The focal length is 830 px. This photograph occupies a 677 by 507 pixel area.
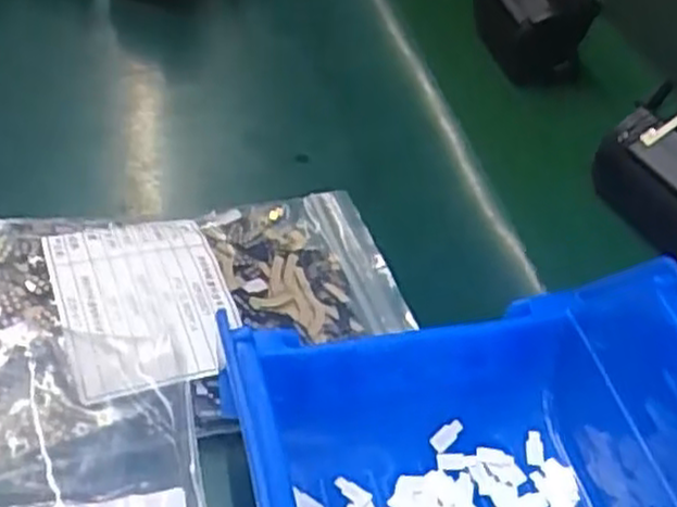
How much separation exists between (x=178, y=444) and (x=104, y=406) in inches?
0.89

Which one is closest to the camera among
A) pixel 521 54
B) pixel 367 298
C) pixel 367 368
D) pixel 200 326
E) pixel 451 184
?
pixel 367 368

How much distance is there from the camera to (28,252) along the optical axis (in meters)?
0.262

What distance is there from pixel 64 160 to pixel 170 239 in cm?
14.6

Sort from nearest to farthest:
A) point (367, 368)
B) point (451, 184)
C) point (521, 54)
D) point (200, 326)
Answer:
point (367, 368) < point (200, 326) < point (451, 184) < point (521, 54)

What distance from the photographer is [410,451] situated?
23.2 cm

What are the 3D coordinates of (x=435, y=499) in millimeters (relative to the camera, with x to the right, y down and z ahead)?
(26, 66, 224)

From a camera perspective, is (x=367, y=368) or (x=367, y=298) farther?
(x=367, y=298)

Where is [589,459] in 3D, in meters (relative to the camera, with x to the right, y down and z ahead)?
(0.071, 0.058, 0.234)

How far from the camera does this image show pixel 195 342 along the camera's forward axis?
0.797ft

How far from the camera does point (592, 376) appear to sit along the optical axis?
0.790 ft

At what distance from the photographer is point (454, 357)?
22.8 cm

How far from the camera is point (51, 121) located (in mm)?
382

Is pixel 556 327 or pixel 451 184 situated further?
pixel 451 184

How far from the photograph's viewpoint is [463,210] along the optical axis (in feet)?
1.073

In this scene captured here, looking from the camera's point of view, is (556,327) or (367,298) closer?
(556,327)

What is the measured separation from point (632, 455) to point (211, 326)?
0.418ft

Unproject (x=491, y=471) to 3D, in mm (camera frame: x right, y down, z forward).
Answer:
(43, 61, 232)

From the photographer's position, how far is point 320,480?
22.3cm

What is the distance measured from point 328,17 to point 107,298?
0.221 meters

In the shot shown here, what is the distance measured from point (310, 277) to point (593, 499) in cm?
11.5

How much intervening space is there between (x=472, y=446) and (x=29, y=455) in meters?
0.119

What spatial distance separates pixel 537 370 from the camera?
0.774ft
